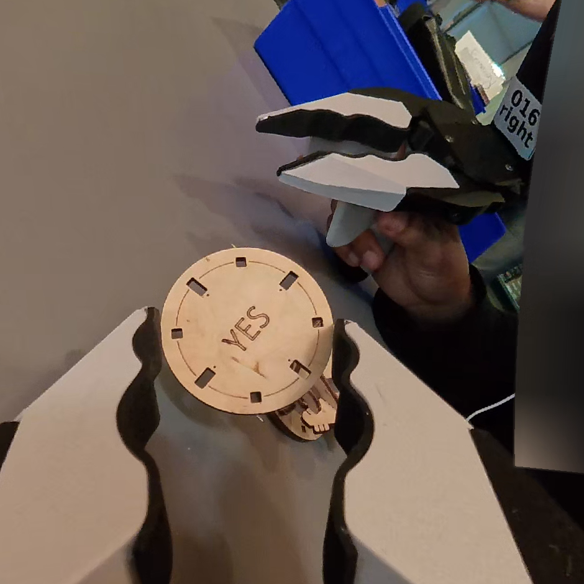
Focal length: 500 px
Input: does the spot at (376, 43) sit further than 73 cm away from the lens
Output: No.
Input: i need the depth for the spot at (181, 208)
Output: ~24.8 cm.
Input: Camera distance of the spot at (378, 245)?
Output: ~34.7 cm.
Input: What's the distance to the spot at (324, 246) from the camera position?
Output: ~38.8 cm.
Input: Report the depth value at the spot at (366, 141).
Output: ~30.3 cm.
Input: Tell me the distance between the spot at (366, 141) and the spot at (324, 246).
Output: ~10.1 cm.
Input: What's the length of the vector from the spot at (376, 43) to the spot at (6, 131)?
Output: ~35.4 cm.
Input: Is the spot at (6, 131) in excess of 9.4 cm from the lens?
Output: Yes.
